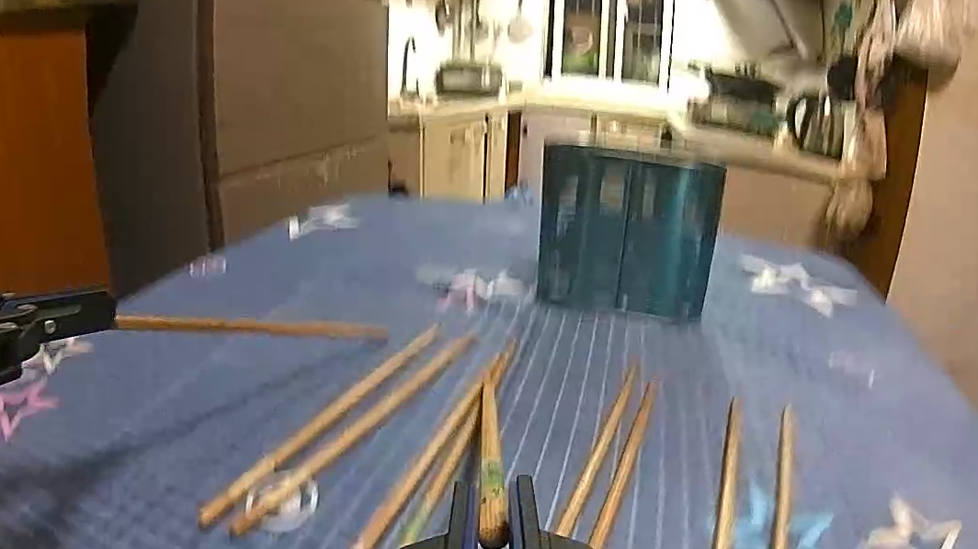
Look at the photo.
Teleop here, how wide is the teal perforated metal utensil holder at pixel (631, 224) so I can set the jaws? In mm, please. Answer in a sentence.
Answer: From the image, the width of the teal perforated metal utensil holder at pixel (631, 224) is estimated at 142 millimetres.
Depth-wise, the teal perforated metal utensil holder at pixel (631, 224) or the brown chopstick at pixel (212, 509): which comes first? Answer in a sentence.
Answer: Between the teal perforated metal utensil holder at pixel (631, 224) and the brown chopstick at pixel (212, 509), the one more in the foreground is the brown chopstick.
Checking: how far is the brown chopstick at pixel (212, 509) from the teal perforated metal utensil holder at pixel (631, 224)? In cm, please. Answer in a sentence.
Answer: The real-world distance between the brown chopstick at pixel (212, 509) and the teal perforated metal utensil holder at pixel (631, 224) is approximately 35.3 centimetres.
